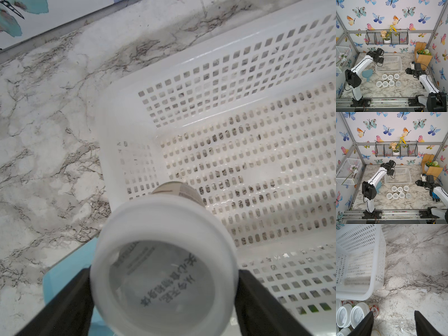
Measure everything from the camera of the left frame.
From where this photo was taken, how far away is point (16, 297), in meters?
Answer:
0.32
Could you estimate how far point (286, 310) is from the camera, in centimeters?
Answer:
7
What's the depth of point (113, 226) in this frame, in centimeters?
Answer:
8
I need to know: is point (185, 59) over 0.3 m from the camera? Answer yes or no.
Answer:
No
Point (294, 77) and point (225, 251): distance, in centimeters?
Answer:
25
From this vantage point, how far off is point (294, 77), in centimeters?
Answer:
24
